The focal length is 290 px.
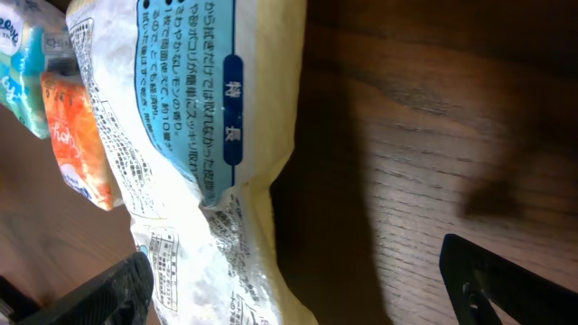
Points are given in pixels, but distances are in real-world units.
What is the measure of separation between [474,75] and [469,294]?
6.4 cm

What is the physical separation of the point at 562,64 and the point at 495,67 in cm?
1.5

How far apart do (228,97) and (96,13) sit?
6.2 cm

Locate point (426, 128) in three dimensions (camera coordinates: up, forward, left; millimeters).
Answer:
(11, 99, -48)

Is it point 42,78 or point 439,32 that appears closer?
point 439,32

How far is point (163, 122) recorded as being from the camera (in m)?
0.08

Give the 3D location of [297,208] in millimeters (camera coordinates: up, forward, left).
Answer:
(-22, 138, -5)

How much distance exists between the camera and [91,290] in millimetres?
69

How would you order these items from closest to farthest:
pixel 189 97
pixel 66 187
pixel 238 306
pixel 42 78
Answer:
pixel 189 97 → pixel 238 306 → pixel 42 78 → pixel 66 187

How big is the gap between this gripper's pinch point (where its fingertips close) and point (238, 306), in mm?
28

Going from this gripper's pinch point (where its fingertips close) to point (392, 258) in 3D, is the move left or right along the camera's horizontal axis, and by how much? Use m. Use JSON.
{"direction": "right", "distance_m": 0.045}

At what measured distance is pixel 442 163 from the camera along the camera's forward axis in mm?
101

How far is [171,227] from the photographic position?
0.12 metres

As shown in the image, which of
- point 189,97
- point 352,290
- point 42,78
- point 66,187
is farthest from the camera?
point 66,187

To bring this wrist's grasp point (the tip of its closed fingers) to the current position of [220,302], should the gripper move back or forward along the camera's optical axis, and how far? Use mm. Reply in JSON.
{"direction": "forward", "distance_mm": 19}

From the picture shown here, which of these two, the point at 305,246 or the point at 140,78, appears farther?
the point at 305,246

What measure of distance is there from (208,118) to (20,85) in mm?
161

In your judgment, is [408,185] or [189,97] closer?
[189,97]

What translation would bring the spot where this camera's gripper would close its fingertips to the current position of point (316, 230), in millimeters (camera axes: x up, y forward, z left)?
(2, 42, -14)

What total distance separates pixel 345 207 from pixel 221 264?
0.181ft

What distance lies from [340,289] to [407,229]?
0.162 feet

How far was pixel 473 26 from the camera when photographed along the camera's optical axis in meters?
0.08

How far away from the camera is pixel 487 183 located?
0.315 ft

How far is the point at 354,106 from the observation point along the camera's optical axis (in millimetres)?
109

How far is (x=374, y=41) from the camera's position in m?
0.10

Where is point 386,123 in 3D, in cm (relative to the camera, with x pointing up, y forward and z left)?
(1.4, 10.5, -3.6)

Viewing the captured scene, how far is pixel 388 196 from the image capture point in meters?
0.11
